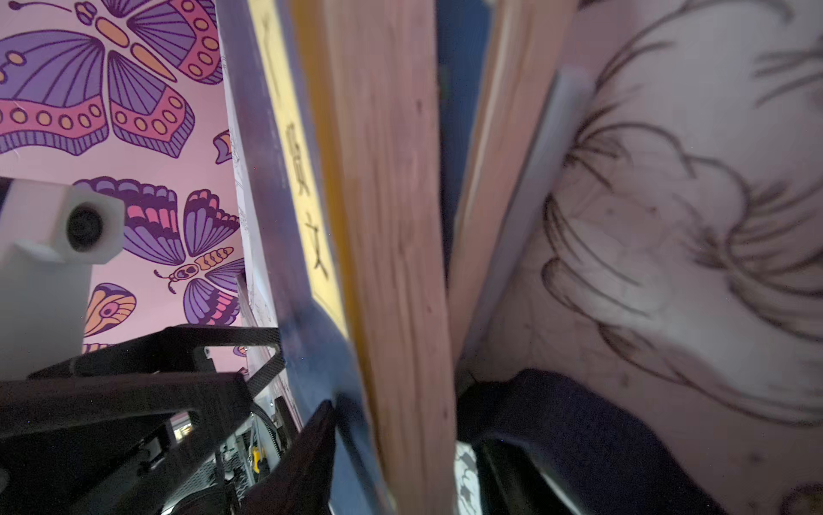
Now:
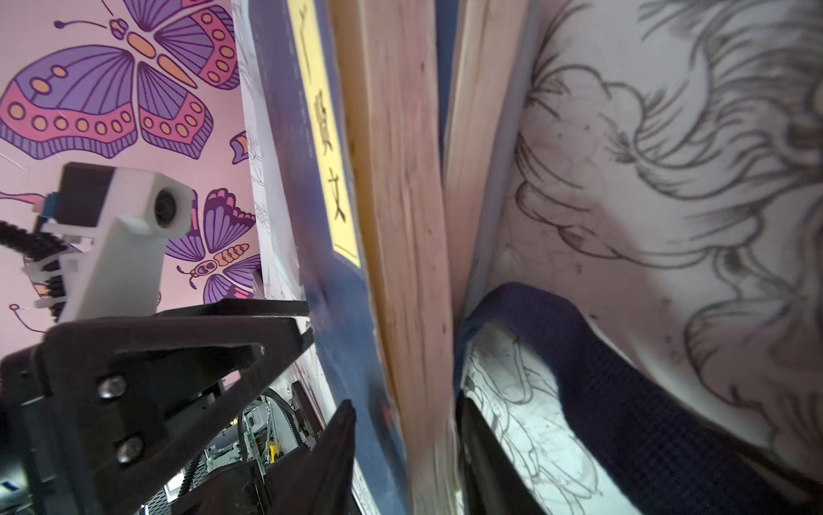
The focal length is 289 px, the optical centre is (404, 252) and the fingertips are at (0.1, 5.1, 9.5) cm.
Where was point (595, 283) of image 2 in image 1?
[651, 406]
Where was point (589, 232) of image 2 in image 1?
[643, 342]
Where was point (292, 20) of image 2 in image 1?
[255, 27]
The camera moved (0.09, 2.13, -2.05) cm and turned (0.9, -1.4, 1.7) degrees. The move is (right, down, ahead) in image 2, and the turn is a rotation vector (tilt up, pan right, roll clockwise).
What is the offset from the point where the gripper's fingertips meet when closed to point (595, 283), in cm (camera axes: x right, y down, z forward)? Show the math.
Same point in image 1: (651, 406)
Lens distortion: small
Without the rotation = (651, 406) rotated by (-0.9, 1.4, -1.7) degrees = (670, 408)
Shift in y = 408 - 283 = 125 px
Pixels from centre = 408 - 252 = 156 px
Depth = (focal length * move down - pixels from centre * move ahead) / shift = (289 * 2.13 - 156 * (-2.05)) / 125 = (615.57 - (-319.8)) / 125 = 935.37 / 125 = 7.5 cm
Right of the camera = (x - centre x) * depth / focal length = (595 - 404) * 7.5 / 289 = 5.0 cm
Down from the camera = (y - centre y) * depth / focal length = (283 - 252) * 7.5 / 289 = 0.8 cm
From the fingertips = (right, down, depth) - fingertips = (5.0, 0.8, 7.5) - (0.1, 5.1, 9.5) = (4.9, -4.3, -2.0) cm
If I closed now, would that point be between the fingertips? no
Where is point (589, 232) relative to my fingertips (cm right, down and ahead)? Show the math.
Same point in image 1: (643, 342)
Lens distortion: small
Without the rotation = (643, 342) rotated by (-0.9, 1.4, -1.7) degrees = (659, 342)
Shift in y = 342 - 232 = 110 px
Pixels from centre = 342 - 252 = 90 px
Depth = (focal length * move down - pixels from centre * move ahead) / shift = (289 * 2.13 - 90 * (-2.05)) / 110 = (615.57 - (-184.5)) / 110 = 800.07 / 110 = 7.3 cm
Right of the camera = (x - centre x) * depth / focal length = (589 - 404) * 7.3 / 289 = 4.7 cm
Down from the camera = (y - centre y) * depth / focal length = (232 - 252) * 7.3 / 289 = -0.5 cm
From the fingertips = (right, down, depth) - fingertips = (4.7, -0.5, 7.3) - (0.1, 5.1, 9.5) = (4.6, -5.6, -2.2) cm
If I closed now, would that point be between the fingertips? no
